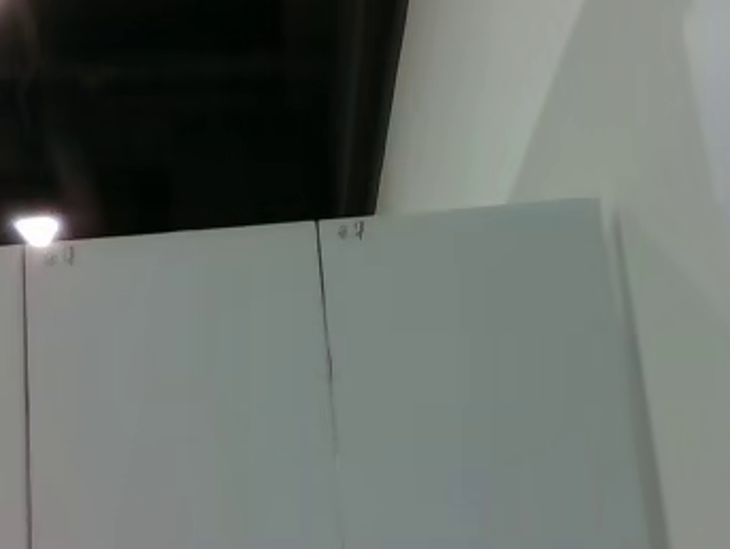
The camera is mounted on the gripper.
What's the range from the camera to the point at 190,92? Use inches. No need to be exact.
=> around 206 inches
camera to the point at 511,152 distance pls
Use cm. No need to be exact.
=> around 217 centimetres
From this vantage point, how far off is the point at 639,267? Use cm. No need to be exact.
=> around 152 centimetres
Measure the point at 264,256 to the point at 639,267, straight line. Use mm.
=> around 511 millimetres
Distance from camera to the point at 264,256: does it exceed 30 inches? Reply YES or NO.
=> YES
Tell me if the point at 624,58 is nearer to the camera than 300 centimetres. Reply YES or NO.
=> YES
